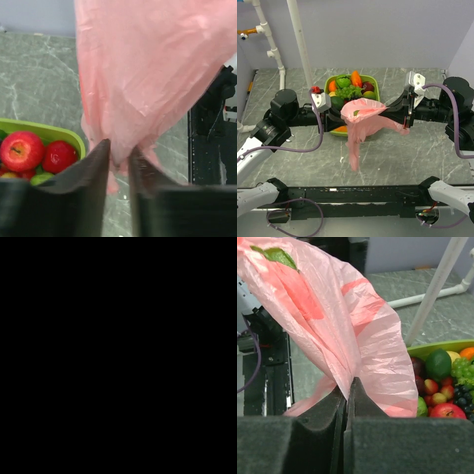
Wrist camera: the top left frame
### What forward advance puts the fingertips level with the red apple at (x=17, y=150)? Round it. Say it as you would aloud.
Twelve centimetres.

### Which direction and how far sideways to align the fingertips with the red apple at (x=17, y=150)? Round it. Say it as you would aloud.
Left by nineteen centimetres.

